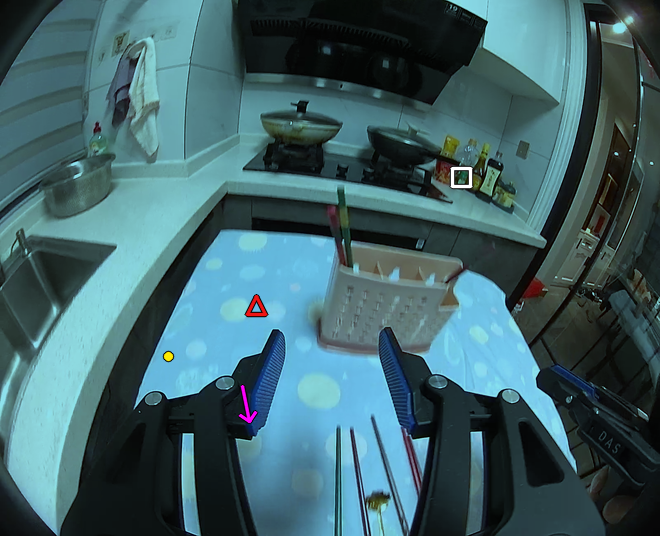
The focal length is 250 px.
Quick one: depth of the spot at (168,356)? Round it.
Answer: 11 inches
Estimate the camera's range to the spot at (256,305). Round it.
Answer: 15 inches
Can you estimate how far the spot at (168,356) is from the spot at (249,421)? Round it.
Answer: 12 inches
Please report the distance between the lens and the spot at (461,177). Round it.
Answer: 43 inches
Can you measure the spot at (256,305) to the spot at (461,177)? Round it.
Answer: 46 inches
